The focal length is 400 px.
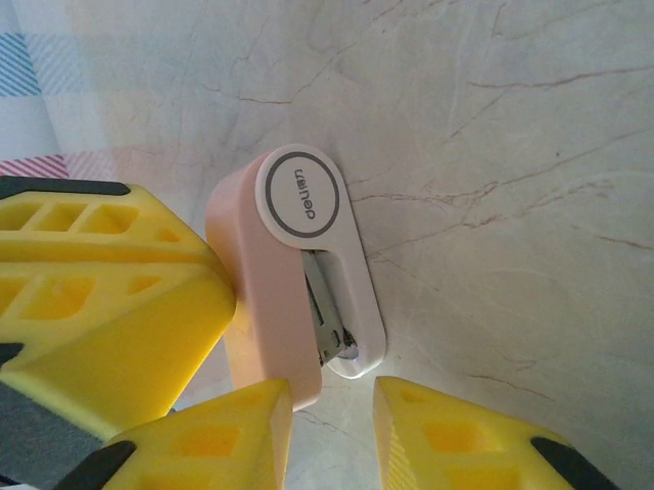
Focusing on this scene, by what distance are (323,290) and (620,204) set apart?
0.067 m

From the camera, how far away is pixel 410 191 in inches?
3.52

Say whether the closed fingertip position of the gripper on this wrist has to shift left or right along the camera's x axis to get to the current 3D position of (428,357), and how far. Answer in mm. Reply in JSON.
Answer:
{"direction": "right", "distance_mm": 25}

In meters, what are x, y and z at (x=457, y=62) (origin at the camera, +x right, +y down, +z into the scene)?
(0.025, -0.033, 0.072)

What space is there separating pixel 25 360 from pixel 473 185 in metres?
0.085

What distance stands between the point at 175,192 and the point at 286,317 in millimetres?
148

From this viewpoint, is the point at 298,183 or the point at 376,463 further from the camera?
the point at 376,463

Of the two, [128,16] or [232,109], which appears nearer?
[232,109]

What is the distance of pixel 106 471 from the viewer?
0.183 ft

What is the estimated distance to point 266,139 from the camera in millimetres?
130

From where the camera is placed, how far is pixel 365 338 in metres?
0.105

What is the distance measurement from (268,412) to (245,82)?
0.103 m

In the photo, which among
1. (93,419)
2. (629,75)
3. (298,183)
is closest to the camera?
(629,75)

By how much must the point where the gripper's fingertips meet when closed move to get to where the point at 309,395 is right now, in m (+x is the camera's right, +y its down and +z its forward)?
(-0.005, 0.001, 0.004)

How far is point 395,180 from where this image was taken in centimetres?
9.2

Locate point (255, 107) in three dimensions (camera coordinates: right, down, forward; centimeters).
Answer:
(-2.1, -4.5, 12.9)

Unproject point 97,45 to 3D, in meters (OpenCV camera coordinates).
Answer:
(-0.145, -0.130, 0.256)

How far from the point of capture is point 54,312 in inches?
3.02

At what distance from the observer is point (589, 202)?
6.2 centimetres

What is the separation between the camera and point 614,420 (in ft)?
0.223

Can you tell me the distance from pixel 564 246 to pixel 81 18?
328 millimetres

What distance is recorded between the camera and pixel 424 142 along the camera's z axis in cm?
8.3

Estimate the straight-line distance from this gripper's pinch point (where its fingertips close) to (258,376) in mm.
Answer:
17

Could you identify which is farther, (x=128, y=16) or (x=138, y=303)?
(x=128, y=16)

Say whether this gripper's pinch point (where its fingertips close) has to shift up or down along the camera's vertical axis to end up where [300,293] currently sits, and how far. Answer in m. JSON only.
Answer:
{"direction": "up", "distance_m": 0.024}

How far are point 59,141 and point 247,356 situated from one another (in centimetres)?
56.8

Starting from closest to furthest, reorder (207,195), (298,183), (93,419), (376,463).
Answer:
1. (93,419)
2. (298,183)
3. (376,463)
4. (207,195)
